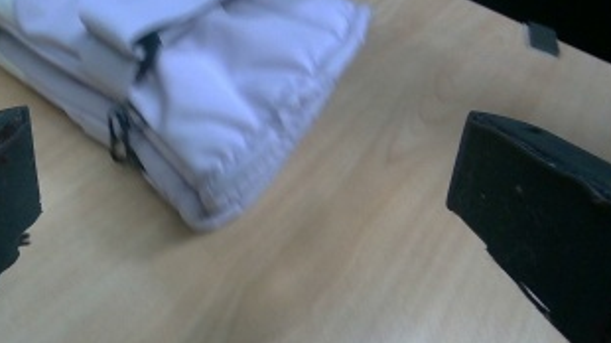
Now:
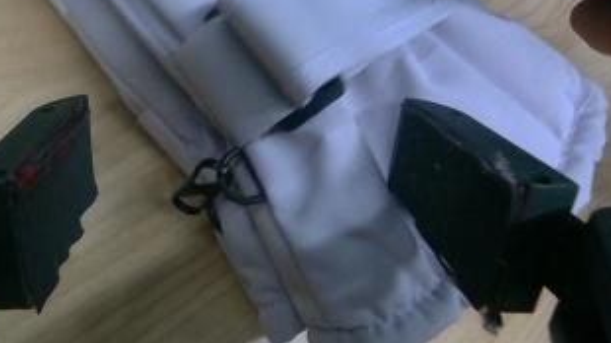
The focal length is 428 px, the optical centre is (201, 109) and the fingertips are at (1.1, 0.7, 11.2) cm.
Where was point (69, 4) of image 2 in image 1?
[25, 70]
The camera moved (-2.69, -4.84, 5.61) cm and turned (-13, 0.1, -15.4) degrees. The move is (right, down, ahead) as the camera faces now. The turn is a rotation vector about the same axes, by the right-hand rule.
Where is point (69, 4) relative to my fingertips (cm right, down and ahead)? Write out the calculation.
Same point in image 1: (25, 70)
Lens distortion: small
With the camera's turn undone = (25, 70) rotated by (13, -0.1, 15.4) degrees = (45, -80)
Parallax in y = -80 − 4 = -84 px
Pixels from centre = -80 − 109 = -189 px
Depth = (focal length × move down − pixels from centre × move ahead) ÷ parallax = (428 × (-4.84) − (-189) × 5.61) ÷ (-84) = (-2071.52 − (-1060.29)) ÷ (-84) = -1011.23 ÷ (-84) = 12.0 cm
Right of the camera = (x − centre x) × depth ÷ focal length = (69 − 201) × 12.0 ÷ 428 = -3.7 cm
Down from the camera = (y − centre y) × depth ÷ focal length = (4 − 109) × 12.0 ÷ 428 = -2.9 cm
From the fingertips = (right, down, depth) − fingertips = (-3.7, -2.9, 12.0) − (1.1, 0.7, 11.2) = (-4.8, -3.6, 0.8) cm
If I closed now, would that point be between the fingertips? no
